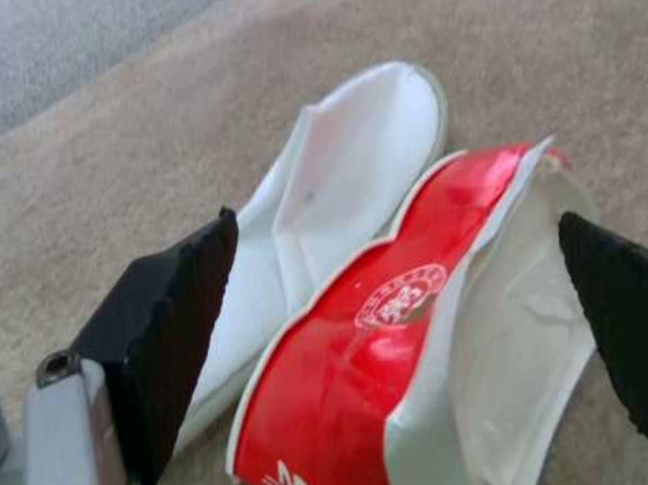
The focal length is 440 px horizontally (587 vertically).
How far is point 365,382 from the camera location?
14.2 cm

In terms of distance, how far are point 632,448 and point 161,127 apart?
415 millimetres

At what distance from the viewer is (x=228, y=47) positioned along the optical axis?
1.705 feet

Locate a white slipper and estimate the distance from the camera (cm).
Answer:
(333,183), 24.3 cm

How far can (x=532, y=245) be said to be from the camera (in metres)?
0.149

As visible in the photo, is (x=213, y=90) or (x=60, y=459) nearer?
(x=60, y=459)

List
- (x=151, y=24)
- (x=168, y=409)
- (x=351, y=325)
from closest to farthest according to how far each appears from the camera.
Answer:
(x=168, y=409) < (x=351, y=325) < (x=151, y=24)

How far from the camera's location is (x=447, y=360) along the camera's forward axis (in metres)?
0.115

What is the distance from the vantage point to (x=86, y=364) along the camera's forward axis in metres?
0.080

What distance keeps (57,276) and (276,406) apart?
23.8cm

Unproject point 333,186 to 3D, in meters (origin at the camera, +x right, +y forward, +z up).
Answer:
(0.005, 0.243, 0.023)

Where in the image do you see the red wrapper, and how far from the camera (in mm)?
(362, 338), 157 mm

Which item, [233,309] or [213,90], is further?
[213,90]

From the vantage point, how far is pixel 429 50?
367 millimetres

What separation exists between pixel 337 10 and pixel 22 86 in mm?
517

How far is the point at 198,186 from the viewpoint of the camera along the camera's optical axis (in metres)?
0.349

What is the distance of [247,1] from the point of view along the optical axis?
61.0 centimetres

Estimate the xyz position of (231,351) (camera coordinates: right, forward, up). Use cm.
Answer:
(-4.0, 20.0, -3.6)

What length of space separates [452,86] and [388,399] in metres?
0.239
